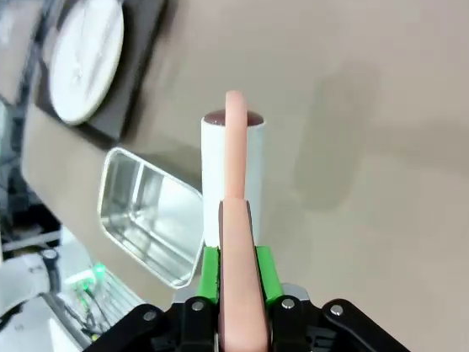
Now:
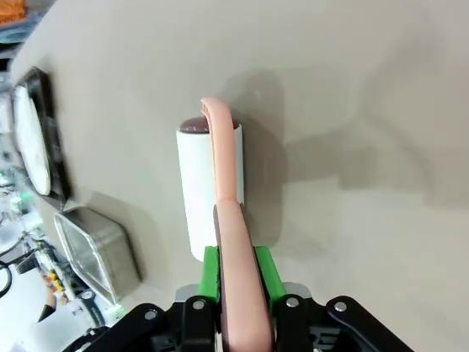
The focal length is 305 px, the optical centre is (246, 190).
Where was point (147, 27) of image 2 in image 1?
[402, 36]
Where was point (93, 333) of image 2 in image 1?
[41, 298]
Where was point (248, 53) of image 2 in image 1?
out of view
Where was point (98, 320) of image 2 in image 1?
[53, 285]
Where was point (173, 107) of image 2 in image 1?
[403, 116]
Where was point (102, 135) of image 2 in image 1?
[257, 93]
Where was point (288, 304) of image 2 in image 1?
on the gripper
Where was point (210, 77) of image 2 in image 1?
[456, 114]
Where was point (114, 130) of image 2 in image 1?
[287, 97]
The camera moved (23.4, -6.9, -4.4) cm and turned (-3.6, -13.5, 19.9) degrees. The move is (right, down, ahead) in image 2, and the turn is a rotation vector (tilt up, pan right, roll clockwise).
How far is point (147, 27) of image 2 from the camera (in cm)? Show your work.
Same point in image 1: (402, 36)
Lens distortion: too large to triangulate
Estimated depth: about 24.4 cm
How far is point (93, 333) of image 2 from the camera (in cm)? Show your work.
Same point in image 1: (41, 298)
Lens distortion: too large to triangulate
Estimated depth: about 82.2 cm
